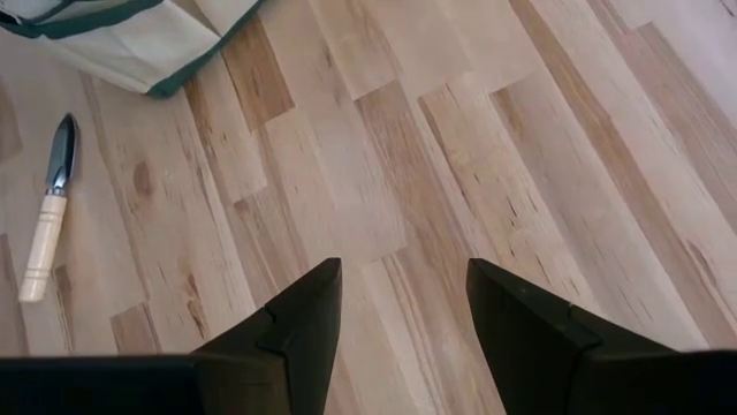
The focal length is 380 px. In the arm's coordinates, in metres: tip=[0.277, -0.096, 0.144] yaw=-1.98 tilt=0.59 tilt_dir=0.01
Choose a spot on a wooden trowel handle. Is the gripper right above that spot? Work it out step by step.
Wooden trowel handle: at (39, 265)
Spot straight below the gripper: (451, 274)
Error right in the picture ≈ -0.345 m
Error up in the picture ≈ 0.004 m
Picture right, in the arm's axes = (cos(yaw), sin(yaw)) = (cos(-1.98), sin(-1.98)) = (-0.398, -0.917)
Picture up, in the arm's axes = (-sin(yaw), cos(yaw)) = (0.917, -0.398)
Move = error right * picture right + error up * picture up = -0.345 * (-0.398, -0.917) + 0.004 * (0.917, -0.398) = (0.141, 0.315) m
Goal = tip + move = (0.277, -0.096) + (0.141, 0.315) = (0.418, 0.219) m
Length of the move = sqrt(0.141^2 + 0.315^2) = 0.345 m
Lined up (within 0.02 m)? 0.345 >= 0.02, so no
